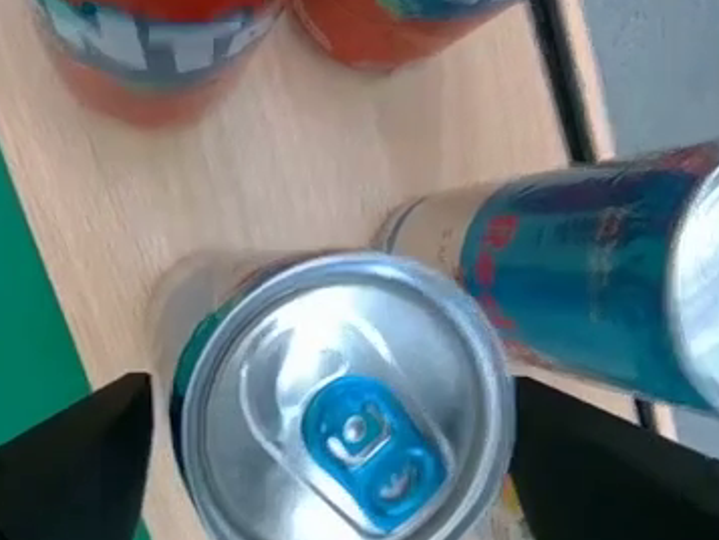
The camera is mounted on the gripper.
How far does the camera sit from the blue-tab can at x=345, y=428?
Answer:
92 millimetres
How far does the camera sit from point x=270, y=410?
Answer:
91 millimetres
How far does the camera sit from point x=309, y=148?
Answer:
228 millimetres
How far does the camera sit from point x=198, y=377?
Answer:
88 millimetres
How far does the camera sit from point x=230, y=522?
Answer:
91 millimetres
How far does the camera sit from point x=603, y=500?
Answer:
83 millimetres
